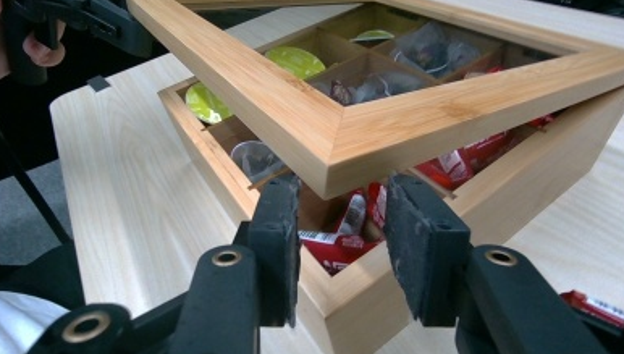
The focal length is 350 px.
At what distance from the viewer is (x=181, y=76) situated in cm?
45.6

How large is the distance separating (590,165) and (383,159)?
239 mm

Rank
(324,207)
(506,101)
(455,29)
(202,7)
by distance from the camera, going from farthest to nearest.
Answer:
(455,29)
(202,7)
(324,207)
(506,101)

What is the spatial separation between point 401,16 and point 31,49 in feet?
1.00

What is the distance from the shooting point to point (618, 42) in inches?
14.52

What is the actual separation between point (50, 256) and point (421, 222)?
0.42 m

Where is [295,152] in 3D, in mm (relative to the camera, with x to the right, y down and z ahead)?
(-4, -6, 90)

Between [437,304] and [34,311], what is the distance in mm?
350

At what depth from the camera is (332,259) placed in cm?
18.9

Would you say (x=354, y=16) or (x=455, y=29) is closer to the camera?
(x=455, y=29)

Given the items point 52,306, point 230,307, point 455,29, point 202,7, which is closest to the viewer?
point 230,307

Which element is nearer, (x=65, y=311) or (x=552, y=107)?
(x=552, y=107)

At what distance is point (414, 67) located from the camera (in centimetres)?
25.8

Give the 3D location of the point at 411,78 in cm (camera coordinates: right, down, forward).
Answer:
(6.7, -6.7, 23.7)

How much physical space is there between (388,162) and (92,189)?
0.32 meters

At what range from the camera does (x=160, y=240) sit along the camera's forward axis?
0.867ft

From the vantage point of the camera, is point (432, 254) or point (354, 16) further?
point (354, 16)

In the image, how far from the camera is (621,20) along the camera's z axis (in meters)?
0.40

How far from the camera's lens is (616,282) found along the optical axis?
0.20 metres

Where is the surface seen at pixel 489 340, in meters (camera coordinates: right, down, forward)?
(0.033, 0.030, 0.065)

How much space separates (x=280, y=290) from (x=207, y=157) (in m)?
0.15

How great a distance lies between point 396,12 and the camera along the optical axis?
0.32 m

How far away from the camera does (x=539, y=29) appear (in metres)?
0.24
